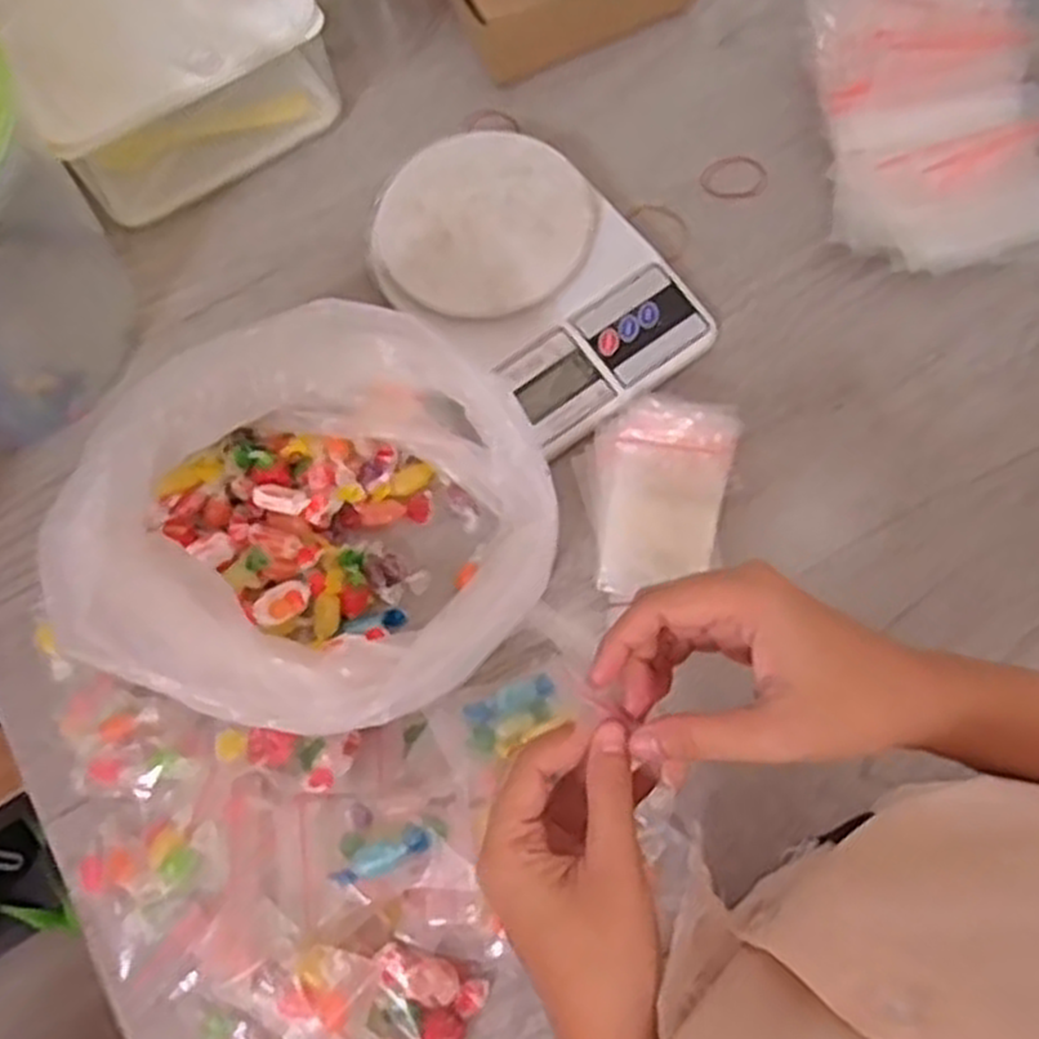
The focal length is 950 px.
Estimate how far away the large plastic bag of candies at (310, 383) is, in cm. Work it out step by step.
Opposite edges: (38, 531), (558, 528)
Physical size ~ 26.3 cm
Apparent size = sqrt((558 - 38)**2 + (531 - 528)**2) = 520 px
Distance from the camera = focal length * physical size / apparent size = 950 * 26.3 / 520 = 48.0 cm
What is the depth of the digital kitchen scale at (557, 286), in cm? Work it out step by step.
Opposite edges: (410, 157), (641, 394)
Physical size ~ 20.4 cm
Apparent size = sqrt((641 - 410)**2 + (394 - 157)**2) = 331 px
Distance from the camera = focal length * physical size / apparent size = 950 * 20.4 / 331 = 58.5 cm
